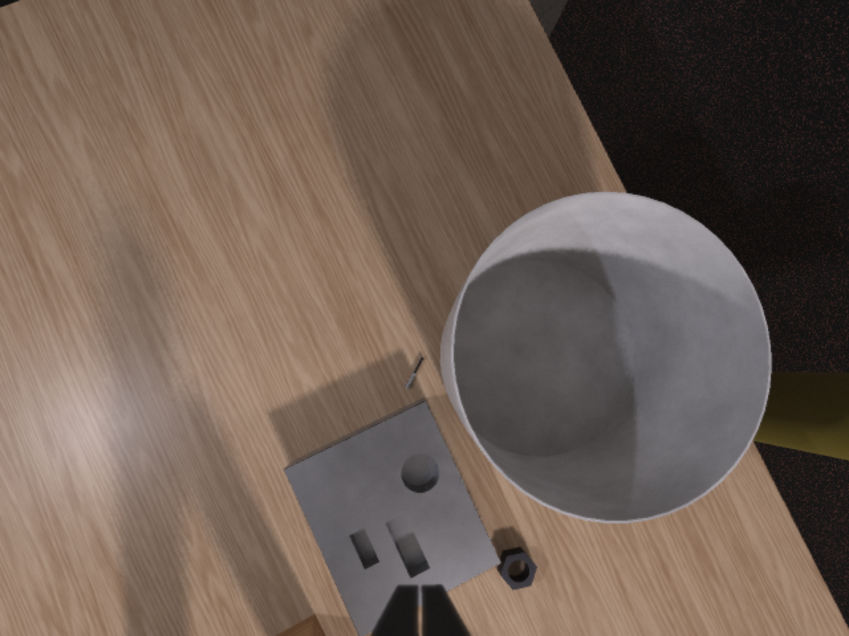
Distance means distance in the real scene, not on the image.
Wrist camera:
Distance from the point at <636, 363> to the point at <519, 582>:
19.7 centimetres
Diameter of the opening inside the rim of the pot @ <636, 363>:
18.1 centimetres
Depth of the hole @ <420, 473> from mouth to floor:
2.5 centimetres
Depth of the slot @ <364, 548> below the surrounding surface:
1.7 centimetres
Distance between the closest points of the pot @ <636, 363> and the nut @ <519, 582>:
6.9 centimetres
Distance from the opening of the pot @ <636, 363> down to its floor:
14.1 centimetres
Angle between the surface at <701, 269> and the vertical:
4°
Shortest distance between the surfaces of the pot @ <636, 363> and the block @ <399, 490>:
1.7 centimetres
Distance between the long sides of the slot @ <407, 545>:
1.6 centimetres
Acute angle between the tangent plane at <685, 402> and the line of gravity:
4°
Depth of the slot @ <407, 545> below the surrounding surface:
1.8 centimetres
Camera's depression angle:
83°
